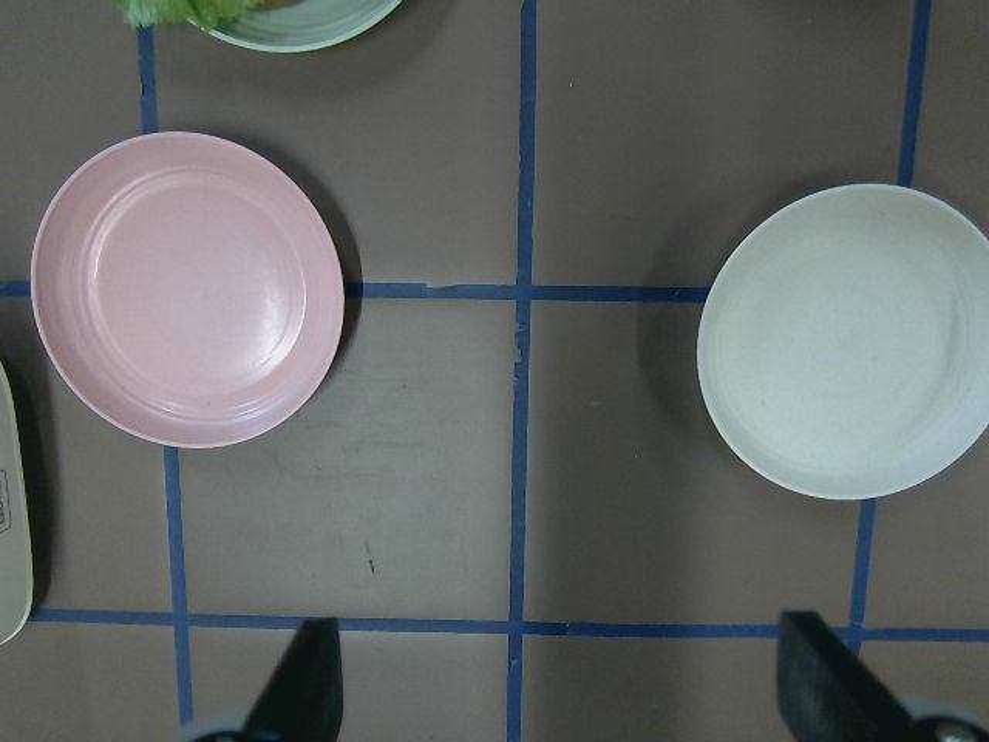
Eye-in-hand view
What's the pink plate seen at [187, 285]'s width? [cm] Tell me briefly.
About 20.3 cm across.
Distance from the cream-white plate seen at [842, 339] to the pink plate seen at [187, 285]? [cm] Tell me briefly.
Estimated: 43.8 cm.
